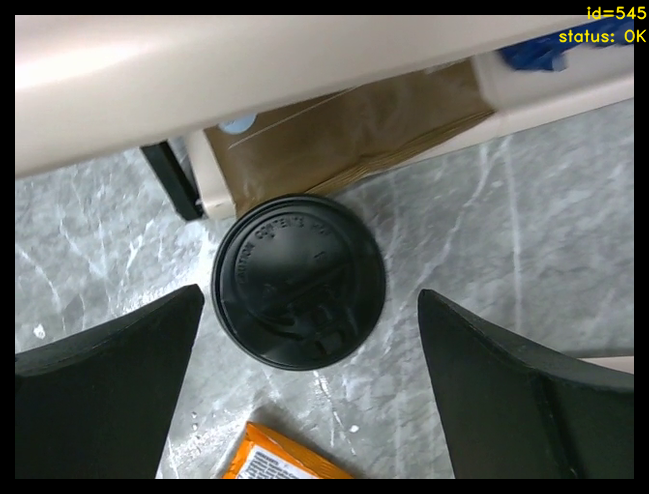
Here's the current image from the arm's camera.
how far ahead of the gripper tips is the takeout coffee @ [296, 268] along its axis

2.8 cm

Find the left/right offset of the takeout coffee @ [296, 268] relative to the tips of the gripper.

left by 0.7 cm

